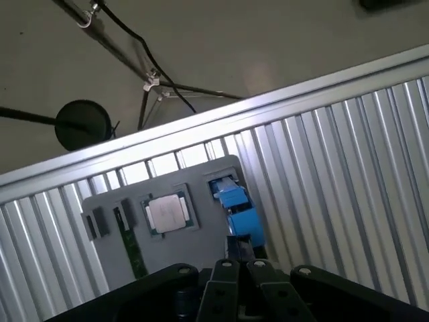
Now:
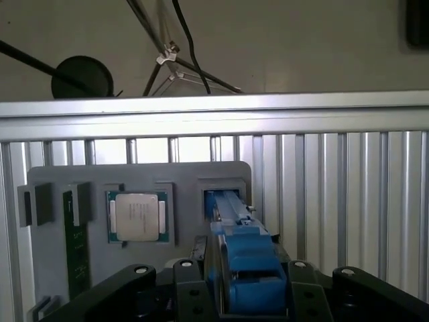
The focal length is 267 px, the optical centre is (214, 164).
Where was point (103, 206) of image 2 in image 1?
[141, 212]
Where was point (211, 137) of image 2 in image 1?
[204, 143]
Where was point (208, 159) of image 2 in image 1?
[206, 160]
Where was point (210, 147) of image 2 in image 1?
[205, 150]
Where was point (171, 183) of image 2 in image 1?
[184, 183]
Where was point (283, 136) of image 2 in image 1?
[255, 129]
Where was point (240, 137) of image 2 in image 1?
[225, 138]
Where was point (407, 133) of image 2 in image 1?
[346, 101]
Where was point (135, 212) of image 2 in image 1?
[164, 210]
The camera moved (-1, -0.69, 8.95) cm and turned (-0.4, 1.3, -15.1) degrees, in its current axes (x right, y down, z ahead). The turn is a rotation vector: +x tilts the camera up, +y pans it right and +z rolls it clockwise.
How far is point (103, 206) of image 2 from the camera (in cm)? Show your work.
In image 1: (141, 212)
Lens distortion: small
With the camera's turn undone = (141, 212) rotated by (0.4, -1.3, 15.1) degrees = (125, 189)
Parallax in x = 125 - 103 = 22 px
Pixels from centre = 125 - 214 = -89 px
Depth = (focal length * move right - pixels from centre * move ahead) / parallax = (267 * (-1) - (-89) * 8.95) / 22 = (-267 - (-796.55)) / 22 = 529.55 / 22 = 24.1 cm
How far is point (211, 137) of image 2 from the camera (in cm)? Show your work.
In image 1: (204, 143)
Lens distortion: small
With the camera's turn undone = (204, 143) rotated by (0.4, -1.3, 15.1) degrees = (204, 138)
Parallax in x = 204 - 211 = -7 px, too small to triangulate
Depth by eye ~ 25.5 cm
